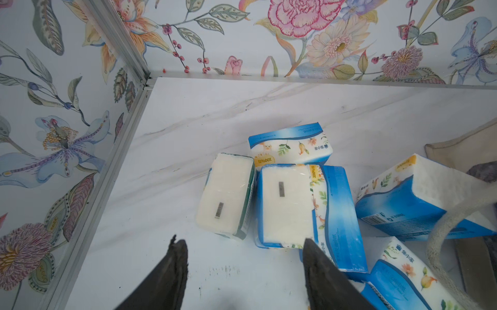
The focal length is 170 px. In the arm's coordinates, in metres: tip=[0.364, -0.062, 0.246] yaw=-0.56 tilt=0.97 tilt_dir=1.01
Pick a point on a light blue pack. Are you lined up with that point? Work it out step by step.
Light blue pack: at (299, 144)
Spot straight below the gripper: (246, 251)
Gap right in the image ≈ 0.088 m
Gap up in the image ≈ 0.145 m
Image right, in the arm's axes = (cos(yaw), sin(yaw)) = (cos(-0.56), sin(-0.56)) = (0.847, -0.531)
Image up, in the arm's axes = (-sin(yaw), cos(yaw)) = (0.531, 0.847)
Move = gap right × image right + gap up × image up = 0.088 × (0.847, -0.531) + 0.145 × (0.531, 0.847) = (0.152, 0.076) m
Goal = tip + move = (0.364, -0.062) + (0.152, 0.076) = (0.516, 0.014) m
Length of the move = √(0.152² + 0.076²) = 0.170 m
Lined up (within 0.02 m)? 0.170 ≥ 0.02, so no
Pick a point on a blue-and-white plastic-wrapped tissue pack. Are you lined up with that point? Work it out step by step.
Blue-and-white plastic-wrapped tissue pack: at (304, 207)
Spot straight below the gripper: (246, 251)
Gap right in the image ≈ 0.069 m
Gap up in the image ≈ 0.043 m
Image right, in the arm's axes = (cos(yaw), sin(yaw)) = (cos(-0.56), sin(-0.56)) = (0.847, -0.531)
Image up, in the arm's axes = (-sin(yaw), cos(yaw)) = (0.531, 0.847)
Move = gap right × image right + gap up × image up = 0.069 × (0.847, -0.531) + 0.043 × (0.531, 0.847) = (0.081, 0.000) m
Goal = tip + move = (0.364, -0.062) + (0.081, 0.000) = (0.445, -0.062) m
Length of the move = √(0.081² + 0.000²) = 0.081 m
Lined up (within 0.02 m)? 0.081 ≥ 0.02, so no
